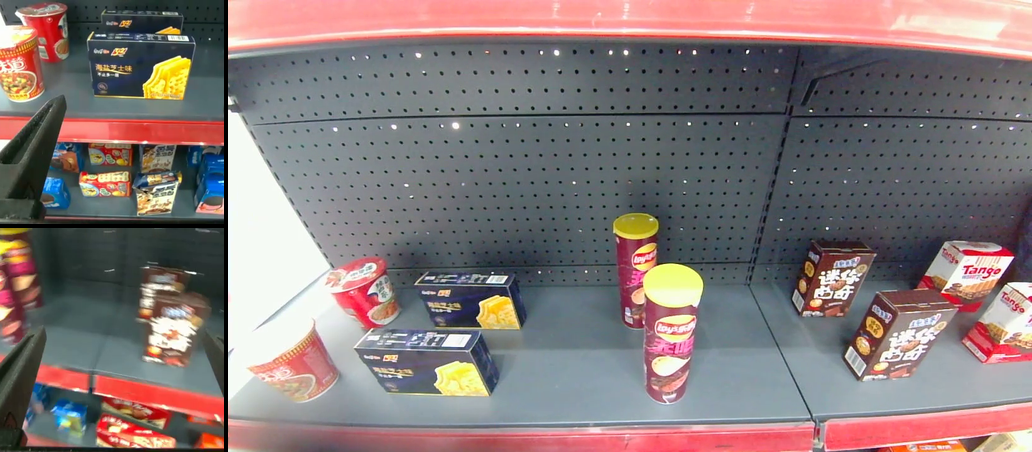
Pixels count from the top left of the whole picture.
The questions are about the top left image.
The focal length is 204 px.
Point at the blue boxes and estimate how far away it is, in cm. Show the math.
Pixel: (141, 65)
Edge pixels: (90, 63), (191, 67)
Size in the image = √((191 − 90)² + (67 − 63)²) = 101 px
Physical size ≈ 15.3 cm
Depth = focal length × physical size / size in the image = 204 × 15.3 / 101 = 30.9 cm
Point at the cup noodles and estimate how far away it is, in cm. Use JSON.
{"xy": [10, 63], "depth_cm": 28.9}
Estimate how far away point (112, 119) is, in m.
0.313
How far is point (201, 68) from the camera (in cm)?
43.7
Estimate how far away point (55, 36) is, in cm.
40.9
